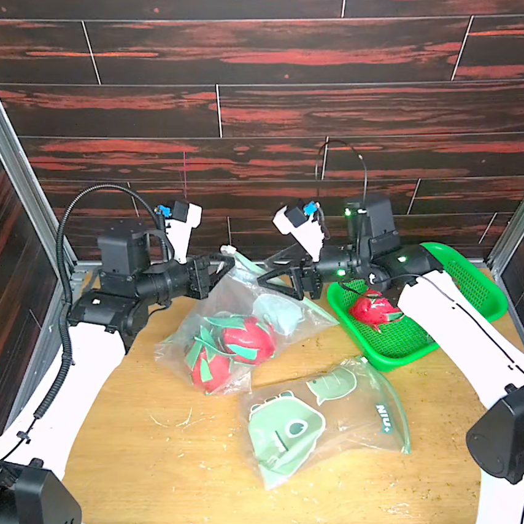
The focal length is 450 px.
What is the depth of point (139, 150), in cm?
97.8
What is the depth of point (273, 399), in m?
0.881
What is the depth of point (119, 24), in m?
0.792
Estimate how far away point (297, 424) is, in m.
0.853
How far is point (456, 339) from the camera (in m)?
0.541
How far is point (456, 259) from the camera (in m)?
1.125
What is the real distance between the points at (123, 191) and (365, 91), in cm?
52.9
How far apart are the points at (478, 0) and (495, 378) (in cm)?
66.4
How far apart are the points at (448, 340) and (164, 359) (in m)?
0.535
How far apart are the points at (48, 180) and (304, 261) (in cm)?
70.8
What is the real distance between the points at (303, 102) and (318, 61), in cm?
7.7
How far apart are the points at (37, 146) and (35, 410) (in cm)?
74.6
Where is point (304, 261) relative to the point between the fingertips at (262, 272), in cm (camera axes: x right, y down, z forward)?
6.5, -1.1, -6.7
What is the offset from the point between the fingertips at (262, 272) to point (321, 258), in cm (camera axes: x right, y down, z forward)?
9.1, -1.5, -6.6
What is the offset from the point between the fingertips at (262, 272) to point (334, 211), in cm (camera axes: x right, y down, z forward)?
10.4, -8.0, -10.7
